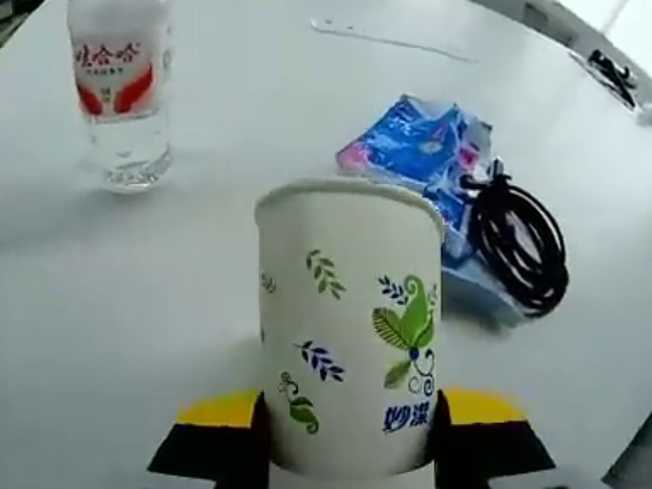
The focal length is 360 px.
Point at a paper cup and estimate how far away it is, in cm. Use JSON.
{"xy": [349, 246], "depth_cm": 9.3}
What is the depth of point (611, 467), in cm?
17.9
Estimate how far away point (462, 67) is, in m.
0.507
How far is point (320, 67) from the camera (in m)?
0.362
